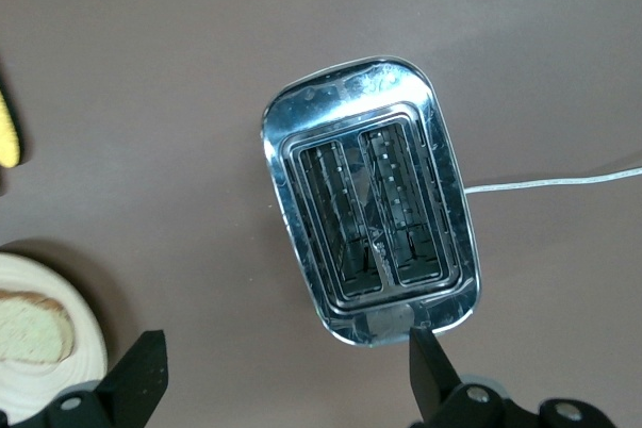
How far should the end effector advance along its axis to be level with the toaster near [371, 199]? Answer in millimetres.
192 millimetres

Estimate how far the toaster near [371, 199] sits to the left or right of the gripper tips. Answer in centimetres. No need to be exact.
Right: 6 centimetres

